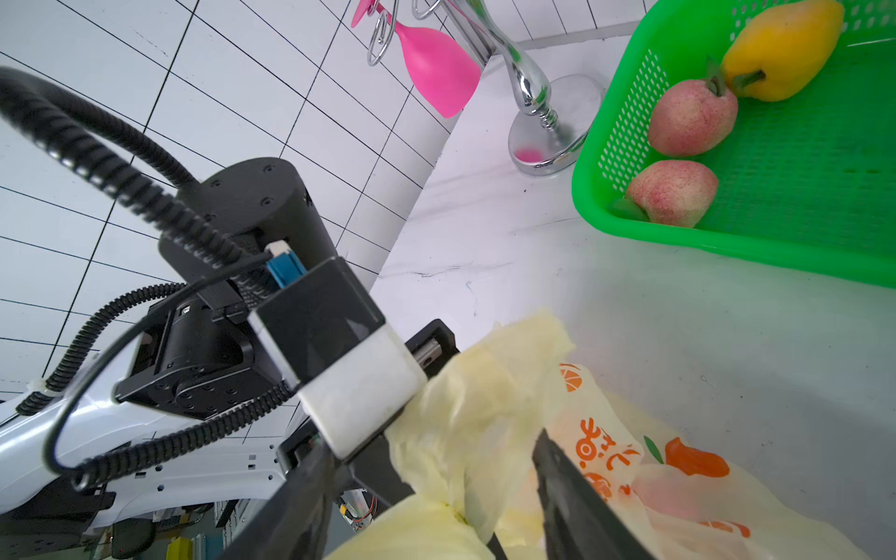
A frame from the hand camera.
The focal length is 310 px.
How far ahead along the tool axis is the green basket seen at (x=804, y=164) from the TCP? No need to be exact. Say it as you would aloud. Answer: twenty-four centimetres
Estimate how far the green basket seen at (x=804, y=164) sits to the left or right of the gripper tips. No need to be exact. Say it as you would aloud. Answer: thirty-three centimetres right
